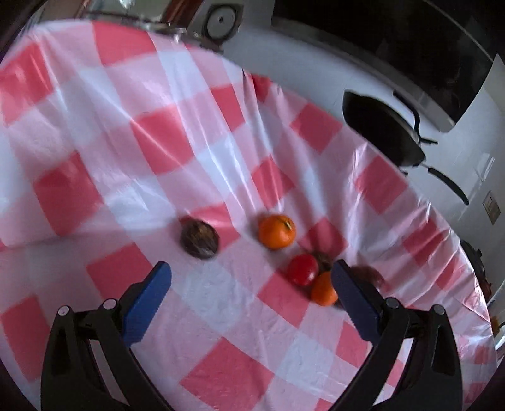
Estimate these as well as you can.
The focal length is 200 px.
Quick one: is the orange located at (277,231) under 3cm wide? no
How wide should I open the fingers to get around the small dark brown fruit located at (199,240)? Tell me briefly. Roughly 3.7cm.
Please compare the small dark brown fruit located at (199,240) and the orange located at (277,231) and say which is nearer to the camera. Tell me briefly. Looks like the small dark brown fruit.
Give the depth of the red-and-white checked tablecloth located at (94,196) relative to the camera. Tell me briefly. 12.3cm from the camera.
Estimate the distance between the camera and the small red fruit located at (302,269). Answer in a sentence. It's roughly 20.2cm from the lens.
